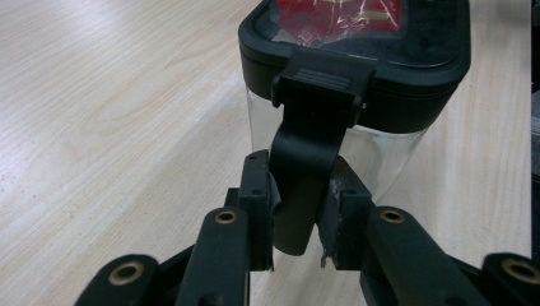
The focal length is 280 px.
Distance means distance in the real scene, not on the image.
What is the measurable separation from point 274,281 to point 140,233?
2.86 inches

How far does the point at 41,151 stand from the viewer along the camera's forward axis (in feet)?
0.576

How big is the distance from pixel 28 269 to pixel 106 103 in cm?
11.5

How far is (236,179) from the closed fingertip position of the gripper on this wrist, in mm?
57

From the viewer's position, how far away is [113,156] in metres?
0.172

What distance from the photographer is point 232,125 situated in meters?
0.187

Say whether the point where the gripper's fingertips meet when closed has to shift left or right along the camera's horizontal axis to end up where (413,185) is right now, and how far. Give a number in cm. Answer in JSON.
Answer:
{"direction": "right", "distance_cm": 7.2}

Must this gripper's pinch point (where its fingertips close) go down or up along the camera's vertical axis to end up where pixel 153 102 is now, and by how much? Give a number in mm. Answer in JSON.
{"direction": "up", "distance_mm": 44}

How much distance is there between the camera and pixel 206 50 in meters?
0.240

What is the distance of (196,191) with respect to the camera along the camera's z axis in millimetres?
157

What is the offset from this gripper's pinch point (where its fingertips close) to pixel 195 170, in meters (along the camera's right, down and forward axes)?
(-0.054, 0.003, 0.052)

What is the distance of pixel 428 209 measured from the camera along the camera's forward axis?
149mm

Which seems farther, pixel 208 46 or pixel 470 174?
pixel 208 46

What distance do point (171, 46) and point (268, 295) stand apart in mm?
217

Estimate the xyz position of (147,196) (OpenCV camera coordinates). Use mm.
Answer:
(-69, 25, 155)

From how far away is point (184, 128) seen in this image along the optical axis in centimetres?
18.5

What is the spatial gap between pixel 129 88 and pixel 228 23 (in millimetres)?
117

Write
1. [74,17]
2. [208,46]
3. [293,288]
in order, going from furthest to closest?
[74,17]
[208,46]
[293,288]

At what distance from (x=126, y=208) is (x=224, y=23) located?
0.649 ft

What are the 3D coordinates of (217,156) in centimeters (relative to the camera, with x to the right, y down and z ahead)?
(-3.3, 0.2, 17.1)

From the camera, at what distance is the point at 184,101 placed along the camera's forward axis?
201mm

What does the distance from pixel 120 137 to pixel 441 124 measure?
0.703 ft

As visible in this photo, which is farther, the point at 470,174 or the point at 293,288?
the point at 470,174

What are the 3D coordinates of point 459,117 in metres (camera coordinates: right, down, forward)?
(0.130, -0.024, 0.189)

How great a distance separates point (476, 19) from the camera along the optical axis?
0.268m

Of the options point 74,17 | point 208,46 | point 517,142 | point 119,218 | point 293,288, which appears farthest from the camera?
point 74,17

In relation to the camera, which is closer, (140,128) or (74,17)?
(140,128)
